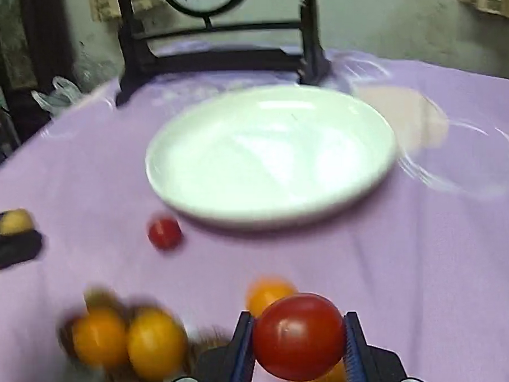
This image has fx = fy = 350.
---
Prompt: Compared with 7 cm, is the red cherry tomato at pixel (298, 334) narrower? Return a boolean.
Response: True

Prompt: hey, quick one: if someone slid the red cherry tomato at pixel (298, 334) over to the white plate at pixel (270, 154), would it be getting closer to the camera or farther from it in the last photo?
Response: Farther.

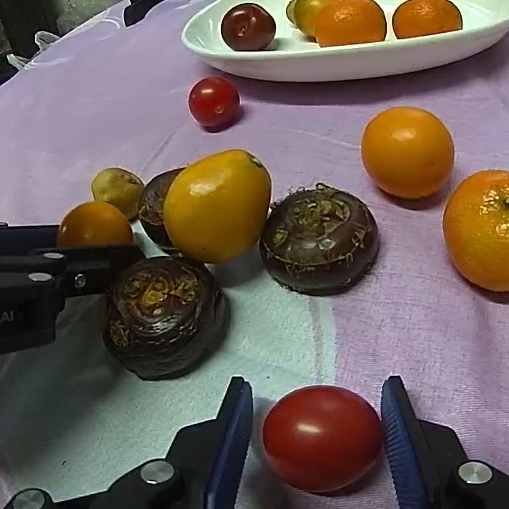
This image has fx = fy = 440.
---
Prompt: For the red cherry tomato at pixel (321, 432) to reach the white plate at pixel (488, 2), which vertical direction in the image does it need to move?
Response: Up.

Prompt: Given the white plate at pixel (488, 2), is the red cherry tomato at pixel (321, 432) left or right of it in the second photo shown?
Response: Left.

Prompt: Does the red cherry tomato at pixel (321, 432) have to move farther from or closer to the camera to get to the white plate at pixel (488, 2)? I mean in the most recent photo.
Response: Farther.

